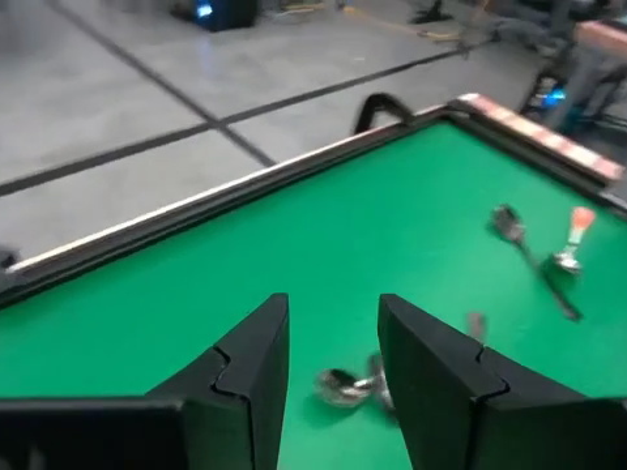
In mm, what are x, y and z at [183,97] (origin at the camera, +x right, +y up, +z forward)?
(-719, 759, 2305)

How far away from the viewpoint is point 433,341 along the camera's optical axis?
0.078m

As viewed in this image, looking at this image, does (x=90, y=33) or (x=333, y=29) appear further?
(x=333, y=29)

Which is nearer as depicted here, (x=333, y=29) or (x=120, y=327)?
(x=120, y=327)

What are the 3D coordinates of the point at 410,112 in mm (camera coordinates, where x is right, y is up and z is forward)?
(155, 195, 685)

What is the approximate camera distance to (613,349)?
1.438 feet

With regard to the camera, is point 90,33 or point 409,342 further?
point 90,33

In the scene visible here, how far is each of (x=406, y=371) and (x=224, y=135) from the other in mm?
2138

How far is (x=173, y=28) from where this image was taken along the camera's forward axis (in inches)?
117.78

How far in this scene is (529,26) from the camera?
3.935 m

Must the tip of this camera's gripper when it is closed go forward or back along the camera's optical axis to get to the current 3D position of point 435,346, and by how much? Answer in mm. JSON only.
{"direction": "back", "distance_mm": 35}

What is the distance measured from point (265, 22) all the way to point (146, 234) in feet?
11.428

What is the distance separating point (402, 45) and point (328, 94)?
1330 mm

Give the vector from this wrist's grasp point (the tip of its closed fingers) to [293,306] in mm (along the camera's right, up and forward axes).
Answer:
(-25, -47, 286)

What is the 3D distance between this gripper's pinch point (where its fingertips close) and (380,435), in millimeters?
254

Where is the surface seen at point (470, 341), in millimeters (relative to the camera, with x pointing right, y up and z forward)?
(29, -20, 78)

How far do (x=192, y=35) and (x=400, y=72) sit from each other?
59.90 inches

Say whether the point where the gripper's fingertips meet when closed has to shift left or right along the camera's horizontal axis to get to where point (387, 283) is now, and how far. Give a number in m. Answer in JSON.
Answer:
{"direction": "right", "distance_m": 0.071}

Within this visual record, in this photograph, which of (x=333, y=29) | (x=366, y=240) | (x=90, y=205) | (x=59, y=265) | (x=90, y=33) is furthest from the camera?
(x=333, y=29)

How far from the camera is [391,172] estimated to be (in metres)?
0.601

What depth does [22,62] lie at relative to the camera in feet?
7.440

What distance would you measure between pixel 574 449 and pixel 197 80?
106.68 inches

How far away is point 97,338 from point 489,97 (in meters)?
3.307

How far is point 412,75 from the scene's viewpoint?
314.3 centimetres

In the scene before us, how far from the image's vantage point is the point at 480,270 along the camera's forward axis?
1.595 feet

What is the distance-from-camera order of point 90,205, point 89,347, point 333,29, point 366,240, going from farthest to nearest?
point 333,29
point 90,205
point 366,240
point 89,347

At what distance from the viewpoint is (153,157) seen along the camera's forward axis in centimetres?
186.5
